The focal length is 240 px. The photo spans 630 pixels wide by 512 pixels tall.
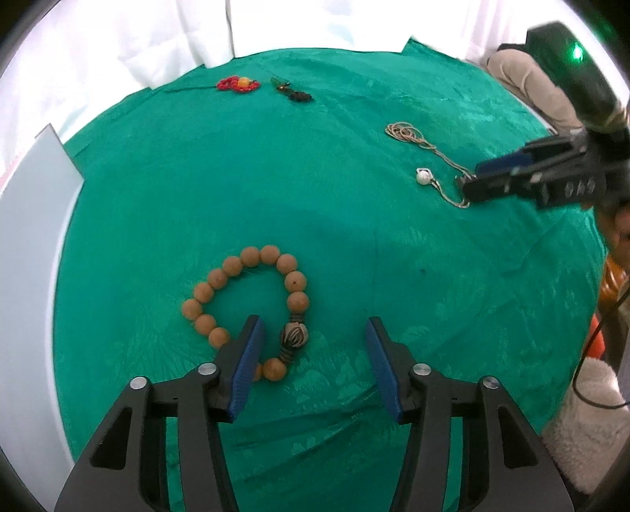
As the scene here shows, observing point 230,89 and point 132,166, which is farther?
point 230,89

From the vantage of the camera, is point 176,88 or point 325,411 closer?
point 325,411

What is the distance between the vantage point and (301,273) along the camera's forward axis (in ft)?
0.418

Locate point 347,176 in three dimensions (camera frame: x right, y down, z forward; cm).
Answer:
(2.7, -6.0, 16.9)

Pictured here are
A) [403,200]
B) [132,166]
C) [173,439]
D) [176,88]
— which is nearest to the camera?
[173,439]

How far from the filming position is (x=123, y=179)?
0.178 metres

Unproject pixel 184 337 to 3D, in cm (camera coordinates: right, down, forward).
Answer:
(-6.8, 4.2, 11.2)

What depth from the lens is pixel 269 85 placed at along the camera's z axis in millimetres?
265

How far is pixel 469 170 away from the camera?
0.593 ft

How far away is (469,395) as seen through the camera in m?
0.061

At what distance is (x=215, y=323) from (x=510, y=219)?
234mm

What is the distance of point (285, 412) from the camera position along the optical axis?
0.312 feet

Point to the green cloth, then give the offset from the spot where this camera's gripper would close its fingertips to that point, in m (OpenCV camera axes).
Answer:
(158, 189), offset (-0.128, -0.093, 0.037)

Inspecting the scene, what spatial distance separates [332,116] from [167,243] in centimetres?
19.3

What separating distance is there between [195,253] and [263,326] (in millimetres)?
65

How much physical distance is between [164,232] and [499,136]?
1.347 ft

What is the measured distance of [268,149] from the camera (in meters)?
0.186

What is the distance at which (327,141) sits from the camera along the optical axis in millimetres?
191

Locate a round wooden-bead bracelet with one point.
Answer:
(252, 305)
